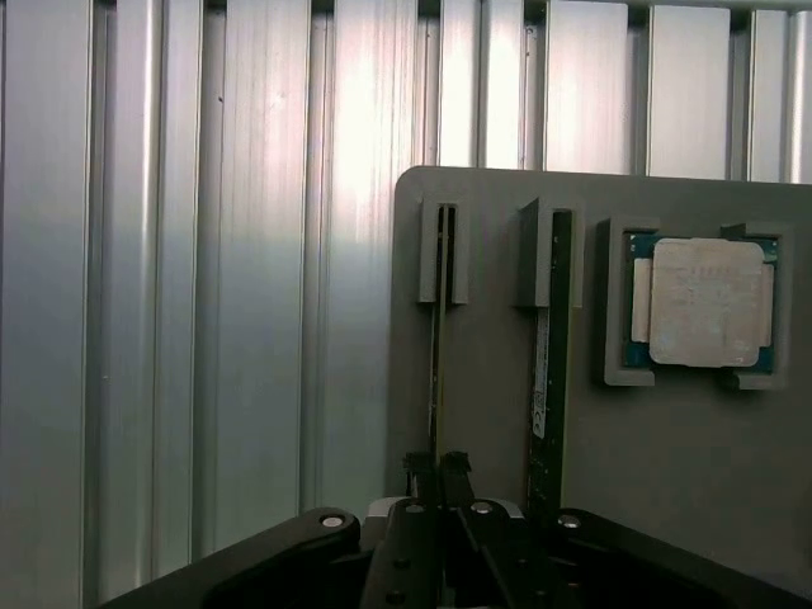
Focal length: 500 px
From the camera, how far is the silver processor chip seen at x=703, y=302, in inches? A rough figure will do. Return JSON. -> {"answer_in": 7}
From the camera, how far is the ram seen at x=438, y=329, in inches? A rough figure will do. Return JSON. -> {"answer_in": 6}
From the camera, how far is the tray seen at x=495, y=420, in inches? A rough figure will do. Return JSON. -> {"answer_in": 7}
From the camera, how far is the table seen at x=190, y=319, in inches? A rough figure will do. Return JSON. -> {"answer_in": 7}
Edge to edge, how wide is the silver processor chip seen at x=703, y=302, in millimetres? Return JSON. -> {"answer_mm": 40}
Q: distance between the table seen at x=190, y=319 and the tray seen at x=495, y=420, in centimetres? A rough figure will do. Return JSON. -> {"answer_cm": 12}
